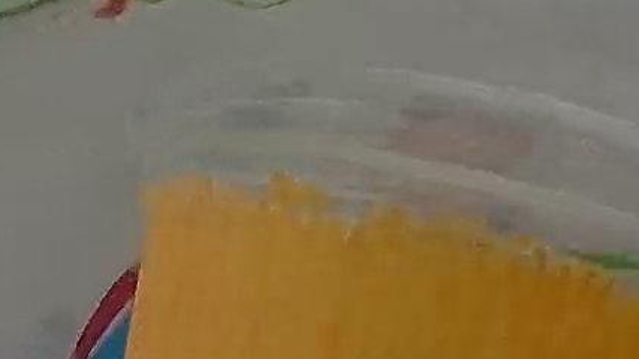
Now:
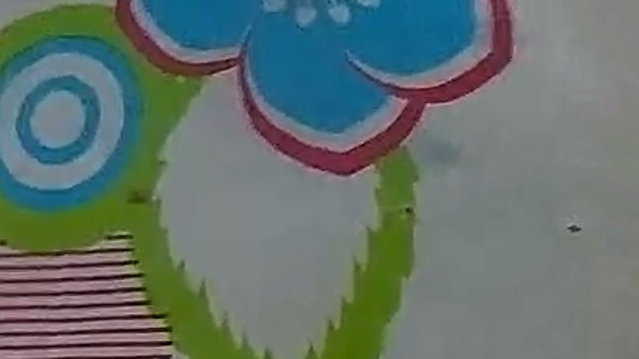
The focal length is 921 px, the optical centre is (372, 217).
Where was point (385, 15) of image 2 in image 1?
out of view
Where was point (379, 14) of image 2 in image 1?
out of view
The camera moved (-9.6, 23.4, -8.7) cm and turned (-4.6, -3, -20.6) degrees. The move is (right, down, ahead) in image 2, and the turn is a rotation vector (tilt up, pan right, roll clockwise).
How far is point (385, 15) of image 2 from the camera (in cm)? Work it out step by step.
In image 1: out of view, so can't triangulate
Depth by eye ≈ 20.0 cm
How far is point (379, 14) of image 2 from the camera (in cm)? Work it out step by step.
In image 1: out of view, so can't triangulate
Depth by eye ≈ 20.0 cm
